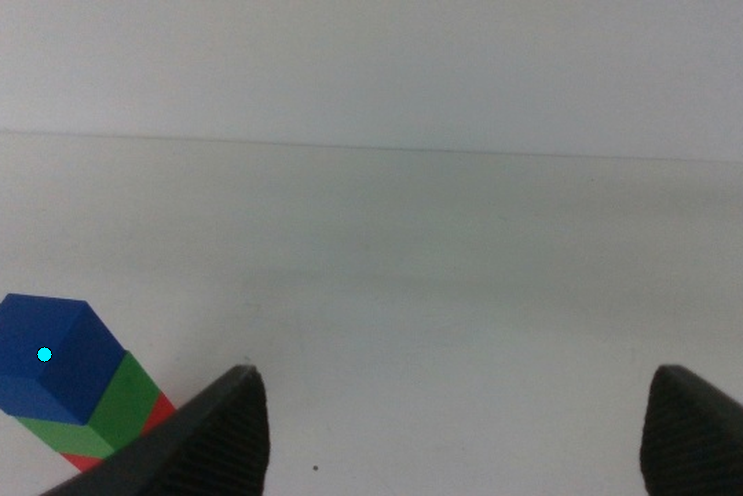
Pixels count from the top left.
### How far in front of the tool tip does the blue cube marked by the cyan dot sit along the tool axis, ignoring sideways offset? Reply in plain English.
0.183 m forward.

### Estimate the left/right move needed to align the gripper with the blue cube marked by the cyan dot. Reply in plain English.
0.203 m to the left, approximately.

